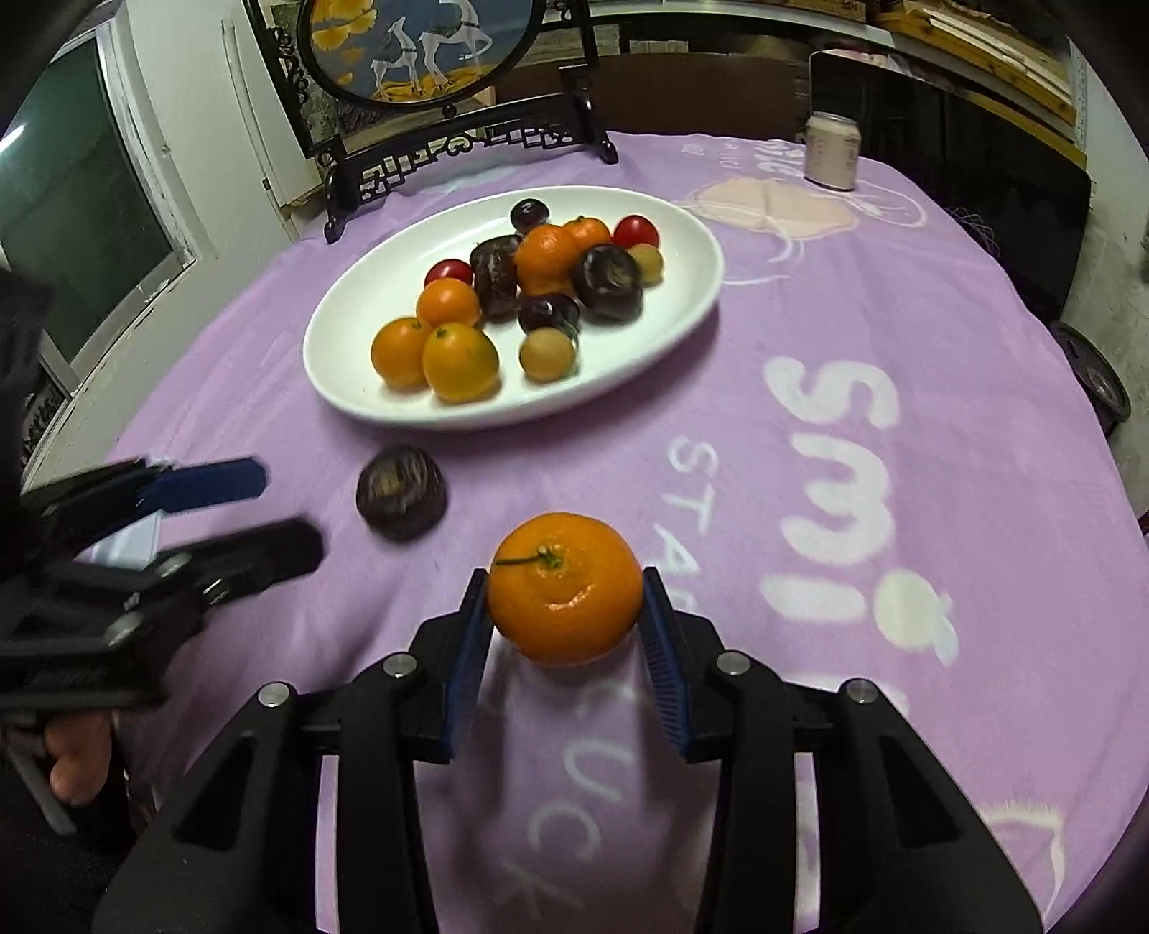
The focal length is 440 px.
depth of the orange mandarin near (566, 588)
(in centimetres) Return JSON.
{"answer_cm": 9.7}
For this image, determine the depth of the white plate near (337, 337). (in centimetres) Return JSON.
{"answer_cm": 24.5}
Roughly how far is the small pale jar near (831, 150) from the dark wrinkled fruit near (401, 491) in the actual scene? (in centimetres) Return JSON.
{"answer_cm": 52.2}
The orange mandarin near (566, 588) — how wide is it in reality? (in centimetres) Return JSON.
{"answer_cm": 3.8}
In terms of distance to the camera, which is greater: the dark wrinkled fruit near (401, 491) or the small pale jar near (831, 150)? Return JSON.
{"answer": "small pale jar"}
